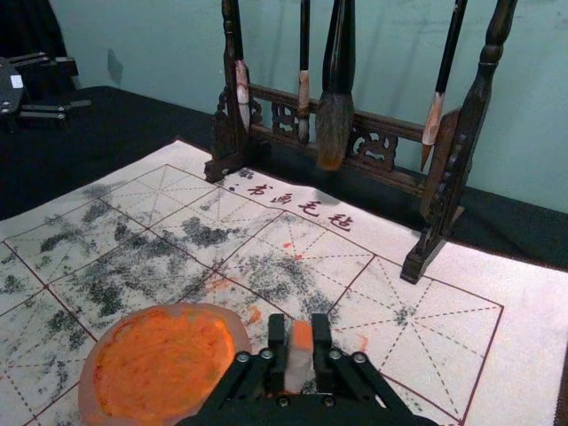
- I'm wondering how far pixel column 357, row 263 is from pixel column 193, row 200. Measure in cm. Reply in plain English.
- Between pixel column 193, row 200 and pixel column 357, row 263, the distance is 19.4 centimetres.
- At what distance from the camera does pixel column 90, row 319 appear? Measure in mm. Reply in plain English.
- The camera sees pixel column 90, row 319 at a depth of 262 millimetres.
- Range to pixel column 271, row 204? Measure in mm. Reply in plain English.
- Measured from the camera, pixel column 271, row 204 is 373 millimetres away.
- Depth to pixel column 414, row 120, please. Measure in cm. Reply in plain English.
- The estimated depth of pixel column 414, row 120 from the camera is 39.2 centimetres.
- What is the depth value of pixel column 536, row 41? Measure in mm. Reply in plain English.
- Along the camera's viewing axis, pixel column 536, row 41 is 295 millimetres out.
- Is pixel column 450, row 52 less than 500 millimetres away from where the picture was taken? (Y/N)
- Y
